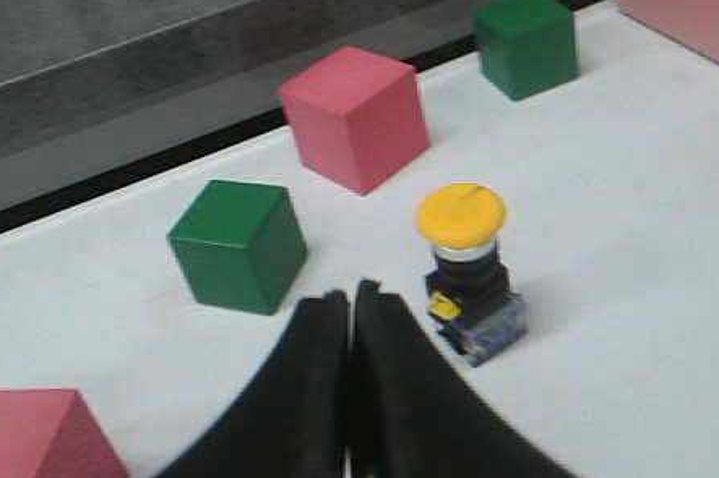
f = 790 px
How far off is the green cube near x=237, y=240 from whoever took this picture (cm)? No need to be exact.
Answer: It's 39 centimetres away.
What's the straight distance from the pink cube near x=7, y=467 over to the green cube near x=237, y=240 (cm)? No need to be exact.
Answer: Close to 14 centimetres.
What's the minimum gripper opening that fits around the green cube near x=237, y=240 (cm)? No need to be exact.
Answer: Roughly 8 centimetres.
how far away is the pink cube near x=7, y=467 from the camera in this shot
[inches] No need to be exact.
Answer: It's roughly 12 inches from the lens.
